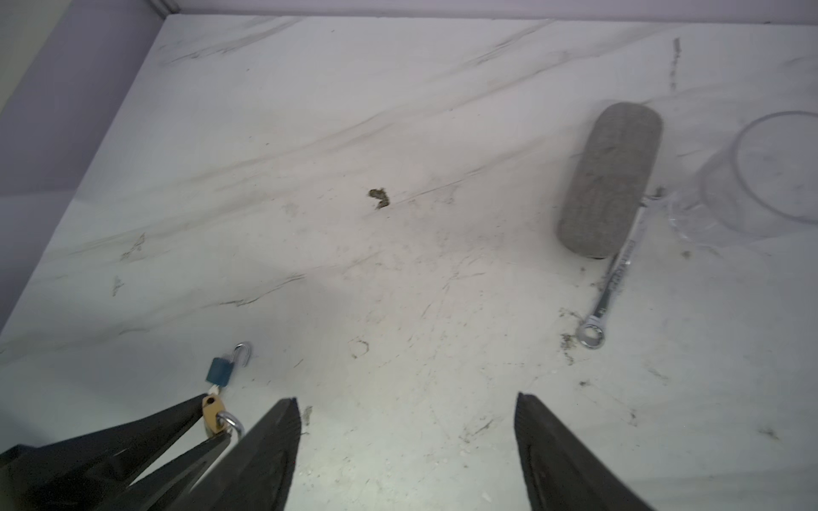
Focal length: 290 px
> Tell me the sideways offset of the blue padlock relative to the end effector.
left by 209 millimeters
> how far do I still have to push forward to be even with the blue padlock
176 millimeters
